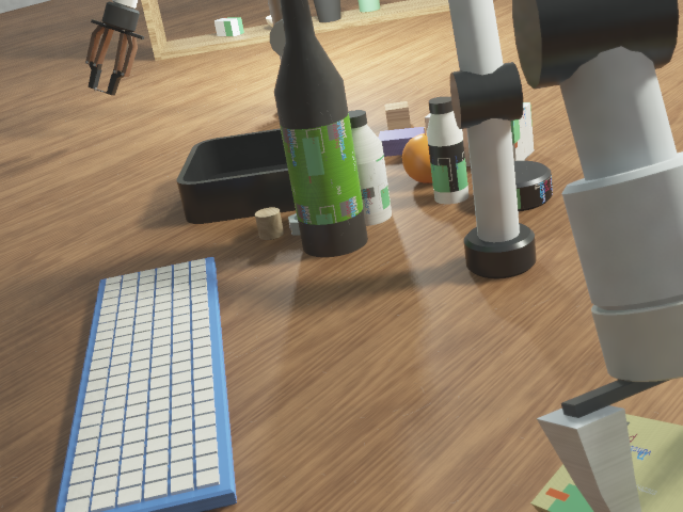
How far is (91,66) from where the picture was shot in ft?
5.348

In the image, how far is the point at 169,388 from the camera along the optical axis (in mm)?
793

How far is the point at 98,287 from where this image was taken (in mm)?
1023

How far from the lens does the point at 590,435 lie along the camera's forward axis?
15.35 inches

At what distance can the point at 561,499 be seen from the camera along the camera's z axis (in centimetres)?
48.6

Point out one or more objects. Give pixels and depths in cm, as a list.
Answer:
- keyboard [153, 399]: 77.8 cm
- block [397, 115]: 141.4 cm
- bottle [446, 153]: 109.2 cm
- cylinder [269, 223]: 109.5 cm

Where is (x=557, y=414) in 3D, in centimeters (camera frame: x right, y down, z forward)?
(9.7, 7.1, 41.4)

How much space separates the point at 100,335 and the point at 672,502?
61.7cm

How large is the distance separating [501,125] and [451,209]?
245 millimetres

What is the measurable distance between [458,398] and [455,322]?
0.410ft

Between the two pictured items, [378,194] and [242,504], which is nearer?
[242,504]

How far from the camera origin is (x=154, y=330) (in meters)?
0.895

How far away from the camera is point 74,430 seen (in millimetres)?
758

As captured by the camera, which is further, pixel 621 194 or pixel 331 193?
pixel 331 193

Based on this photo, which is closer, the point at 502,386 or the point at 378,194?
the point at 502,386

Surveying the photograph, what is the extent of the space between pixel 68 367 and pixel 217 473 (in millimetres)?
283

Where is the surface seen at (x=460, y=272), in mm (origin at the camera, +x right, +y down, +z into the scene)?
(122, 17, 946)

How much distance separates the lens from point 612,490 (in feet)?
1.308
